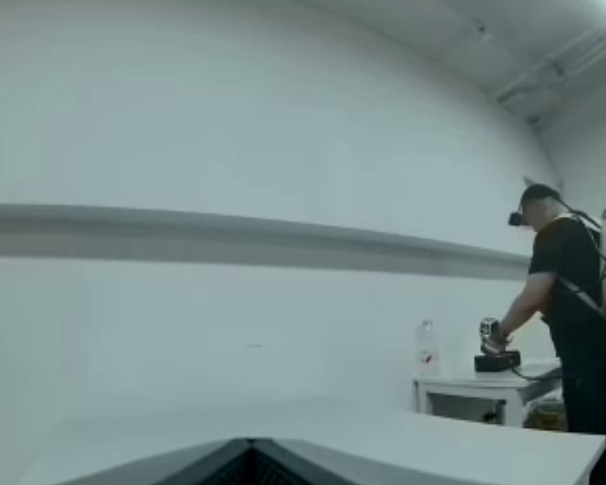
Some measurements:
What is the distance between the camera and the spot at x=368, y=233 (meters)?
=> around 1.443 m
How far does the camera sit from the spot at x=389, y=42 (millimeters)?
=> around 2085 mm
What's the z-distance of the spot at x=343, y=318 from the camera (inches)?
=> around 54.5 in
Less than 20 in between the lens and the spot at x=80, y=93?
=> no
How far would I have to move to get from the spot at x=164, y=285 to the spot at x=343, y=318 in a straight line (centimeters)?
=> around 78.2 cm
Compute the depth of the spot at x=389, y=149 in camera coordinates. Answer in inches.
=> around 66.4 in
